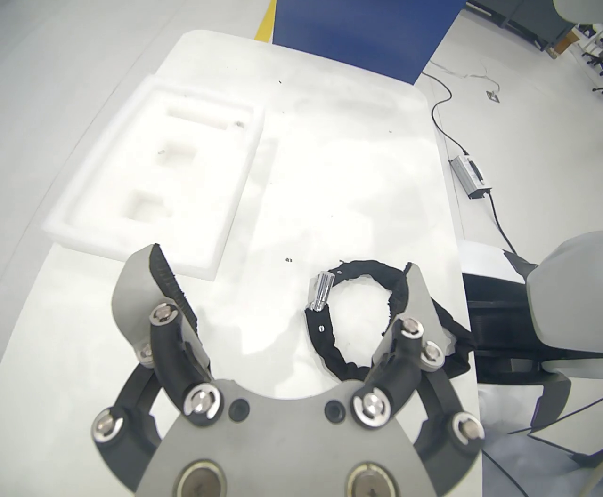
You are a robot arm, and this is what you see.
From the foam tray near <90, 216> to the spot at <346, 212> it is 35 centimetres.
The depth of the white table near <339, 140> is 43 centimetres.
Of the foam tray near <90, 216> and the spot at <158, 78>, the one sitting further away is the spot at <158, 78>.
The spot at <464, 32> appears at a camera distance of 232 centimetres.
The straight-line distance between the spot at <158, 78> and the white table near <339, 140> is 34 centimetres.
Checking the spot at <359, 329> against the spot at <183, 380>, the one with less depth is the spot at <183, 380>.
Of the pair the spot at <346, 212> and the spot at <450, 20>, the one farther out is the spot at <450, 20>.
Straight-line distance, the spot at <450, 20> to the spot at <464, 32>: 323 centimetres.
